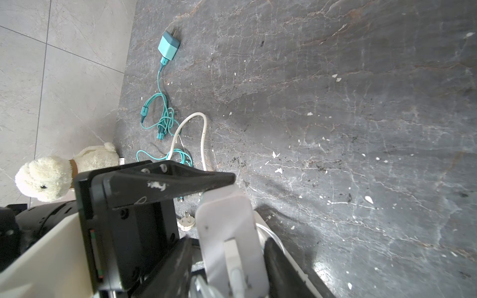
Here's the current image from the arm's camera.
### Looking at the wrist camera feed, what's the up/down separation between the white plug near (227,226) and the gripper's pointing line, in cm?
2.1 centimeters up

### How far left or right should I steer the arm to line up with the white plug near (227,226), in cm?
0.2 centimeters to the left

### What distance separates the white plug near (227,226) from the camera, in cm?
8.0 centimeters

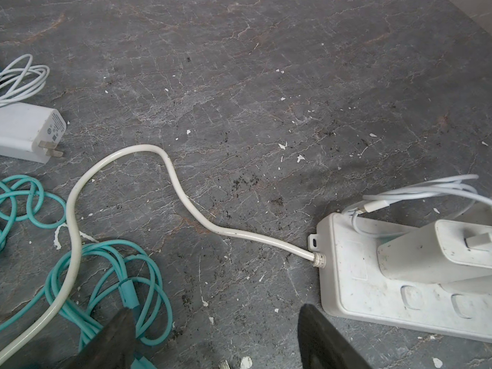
### How far left or right should I steer the arm to line up with the strip near (355,280), in cm?
11.1 centimeters to the right

### What distance separates the strip near (355,280) from the camera, in cm?
19.0 centimeters

